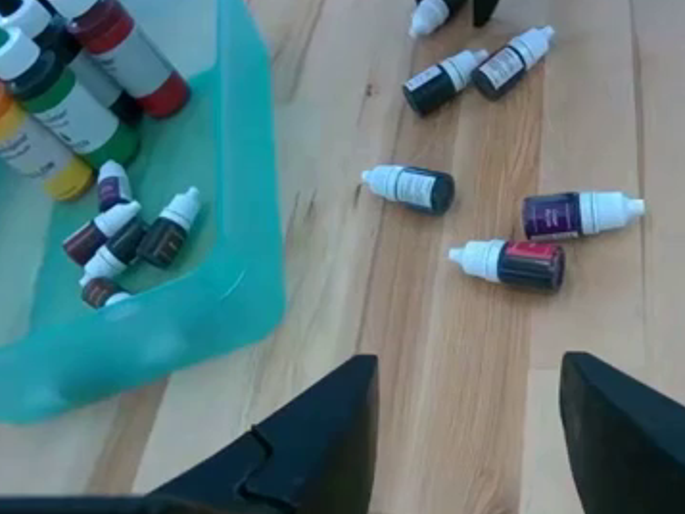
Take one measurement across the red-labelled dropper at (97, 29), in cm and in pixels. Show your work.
Real span: about 3.2 cm
Edge pixels: (82, 43), (122, 8)
Span in pixels = sqrt((122 - 82)^2 + (43 - 8)^2) = 53 px
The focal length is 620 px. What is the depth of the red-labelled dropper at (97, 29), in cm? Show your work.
Distance = focal length * real span / span in pixels = 620 * 3.2 / 53 = 37.4 cm
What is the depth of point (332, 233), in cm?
31.6
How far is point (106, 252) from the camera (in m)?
0.342
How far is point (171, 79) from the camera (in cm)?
40.8
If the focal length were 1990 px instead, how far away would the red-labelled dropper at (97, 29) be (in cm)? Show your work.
Distance = focal length * real span / span in pixels = 1990 * 3.2 / 53 = 120.2 cm
